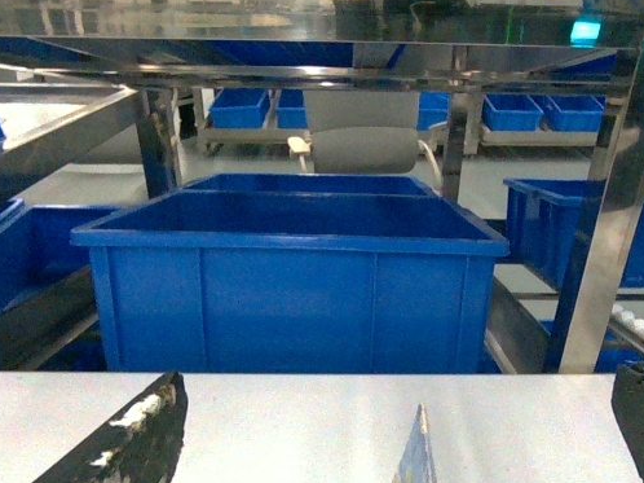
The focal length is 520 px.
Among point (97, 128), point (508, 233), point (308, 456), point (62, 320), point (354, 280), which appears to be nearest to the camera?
point (308, 456)

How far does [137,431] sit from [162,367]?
55.4 cm

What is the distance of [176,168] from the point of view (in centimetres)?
119.1

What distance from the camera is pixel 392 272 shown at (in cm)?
55.8

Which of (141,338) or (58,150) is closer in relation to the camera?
(141,338)

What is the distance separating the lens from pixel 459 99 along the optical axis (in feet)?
3.487

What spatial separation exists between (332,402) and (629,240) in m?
0.308

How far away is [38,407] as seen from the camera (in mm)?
492

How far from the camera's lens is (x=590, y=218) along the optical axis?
45.5cm

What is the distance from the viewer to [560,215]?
903 mm

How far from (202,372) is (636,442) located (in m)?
0.551

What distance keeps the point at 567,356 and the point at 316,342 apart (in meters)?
0.266

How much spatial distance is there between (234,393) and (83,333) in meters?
0.403

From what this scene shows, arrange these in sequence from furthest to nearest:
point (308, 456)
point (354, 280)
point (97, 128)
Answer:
point (97, 128) > point (354, 280) > point (308, 456)

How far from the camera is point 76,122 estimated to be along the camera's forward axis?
886mm

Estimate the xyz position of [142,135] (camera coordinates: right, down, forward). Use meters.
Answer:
(-0.387, -0.230, 1.181)

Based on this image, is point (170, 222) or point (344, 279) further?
point (170, 222)

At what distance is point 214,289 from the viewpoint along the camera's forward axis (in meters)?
0.573

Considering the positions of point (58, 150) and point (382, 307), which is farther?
point (58, 150)

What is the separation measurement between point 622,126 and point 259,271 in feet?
1.207

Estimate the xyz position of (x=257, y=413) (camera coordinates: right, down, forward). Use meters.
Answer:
(-0.058, 0.159, 0.477)

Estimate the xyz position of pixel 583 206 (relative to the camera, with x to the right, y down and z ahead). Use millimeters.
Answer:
(243, -33, 469)

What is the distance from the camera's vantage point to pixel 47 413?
485mm
